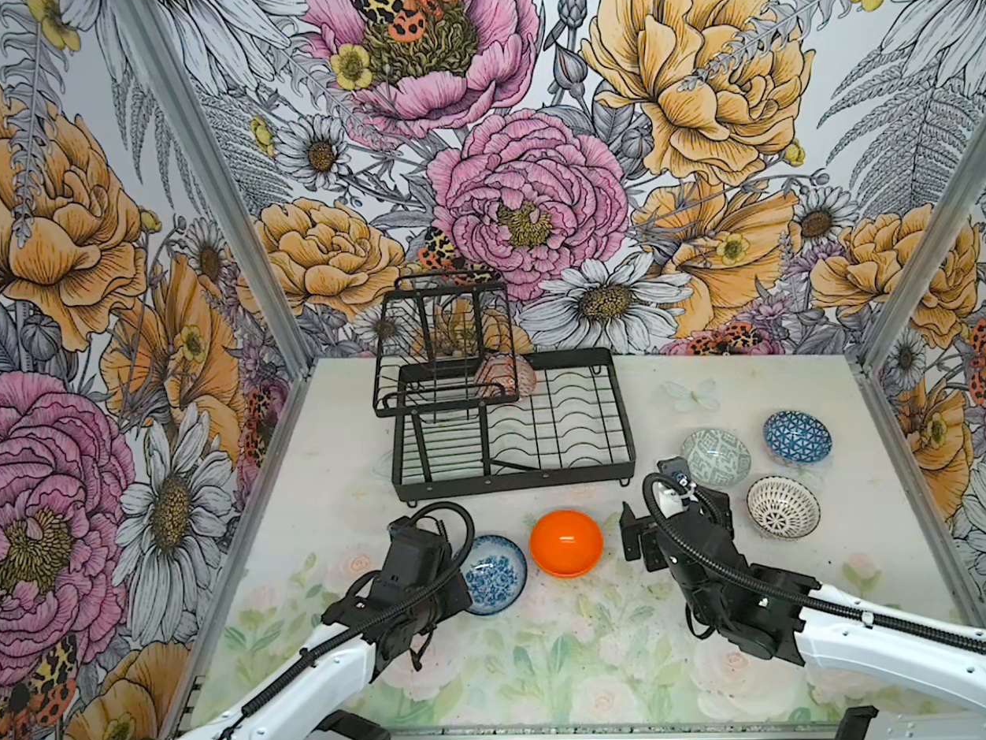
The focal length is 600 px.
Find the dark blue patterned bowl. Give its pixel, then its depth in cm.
(798, 437), 109.0 cm
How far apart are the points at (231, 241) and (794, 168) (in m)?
0.942
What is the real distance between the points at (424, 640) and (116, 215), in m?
0.663
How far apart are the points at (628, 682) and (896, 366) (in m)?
0.832
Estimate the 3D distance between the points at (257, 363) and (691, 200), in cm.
83.6
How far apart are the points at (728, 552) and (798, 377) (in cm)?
74.4
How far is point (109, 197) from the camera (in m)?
0.743
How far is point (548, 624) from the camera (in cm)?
88.7
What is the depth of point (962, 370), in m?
1.005
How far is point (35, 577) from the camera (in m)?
0.641
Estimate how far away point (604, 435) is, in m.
1.086
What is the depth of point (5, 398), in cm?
60.6
